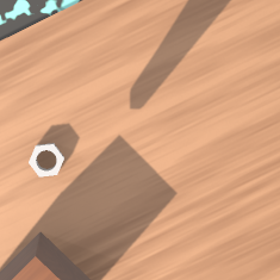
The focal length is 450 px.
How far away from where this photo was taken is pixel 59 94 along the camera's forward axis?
0.188 meters

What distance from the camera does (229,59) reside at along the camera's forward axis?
7.84 inches

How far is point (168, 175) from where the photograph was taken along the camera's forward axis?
19.8cm

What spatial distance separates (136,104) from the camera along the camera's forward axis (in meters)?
0.194

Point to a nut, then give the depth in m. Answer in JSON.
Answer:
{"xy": [38, 167], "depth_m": 0.182}

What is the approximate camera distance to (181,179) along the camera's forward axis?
0.199 m

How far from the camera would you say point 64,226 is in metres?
0.192
